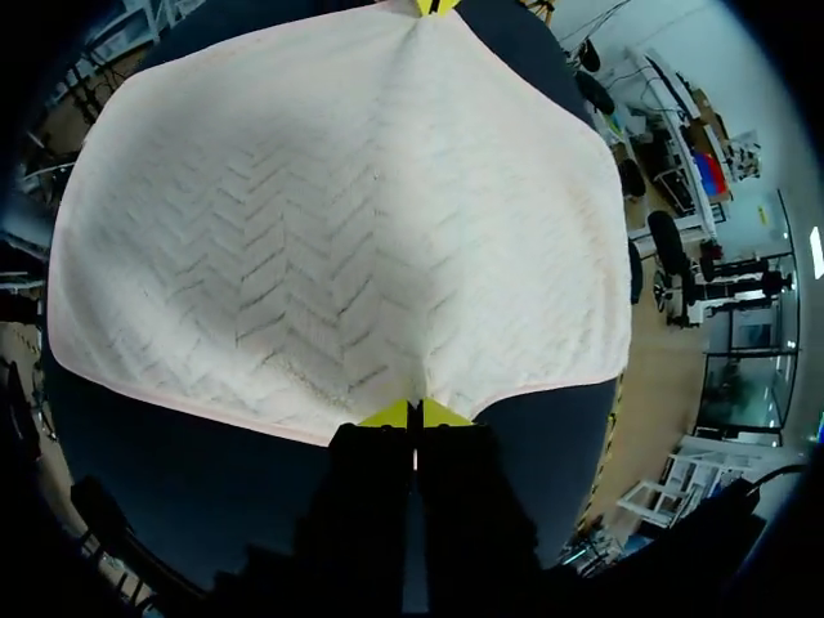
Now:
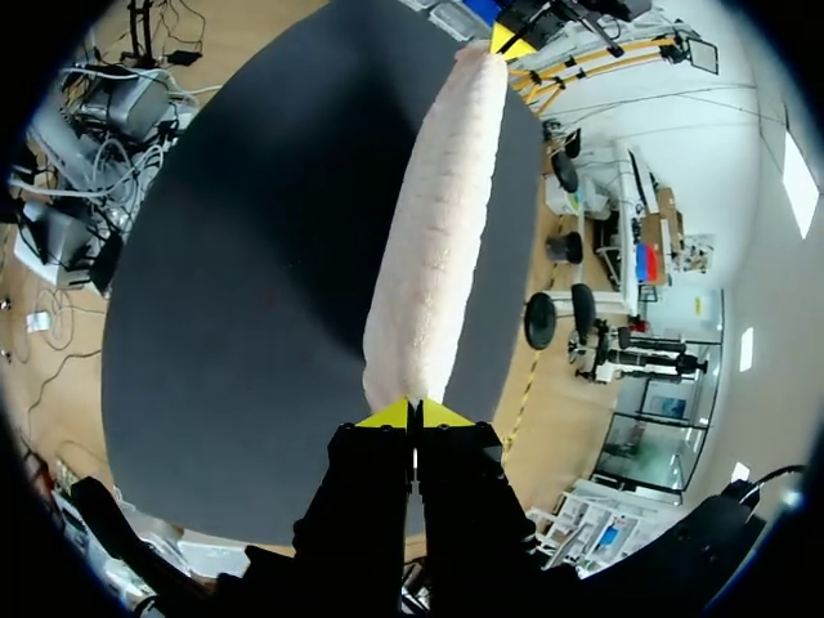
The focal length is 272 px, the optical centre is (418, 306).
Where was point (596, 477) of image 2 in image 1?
[699, 429]
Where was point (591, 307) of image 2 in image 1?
[675, 237]
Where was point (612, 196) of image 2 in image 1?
[648, 114]
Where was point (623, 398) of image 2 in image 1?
[714, 336]
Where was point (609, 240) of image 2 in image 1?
[663, 163]
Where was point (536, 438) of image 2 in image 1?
[639, 404]
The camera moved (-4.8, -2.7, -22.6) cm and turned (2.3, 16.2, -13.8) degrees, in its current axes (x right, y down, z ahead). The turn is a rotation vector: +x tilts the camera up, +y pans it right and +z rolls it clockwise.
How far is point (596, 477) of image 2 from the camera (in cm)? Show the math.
Same point in image 1: (699, 429)
Lens distortion: too large to triangulate
Estimated depth ≈ 288.9 cm
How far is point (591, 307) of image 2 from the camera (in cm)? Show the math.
Same point in image 1: (675, 237)
Lens distortion: too large to triangulate
Estimated depth ≈ 116.7 cm
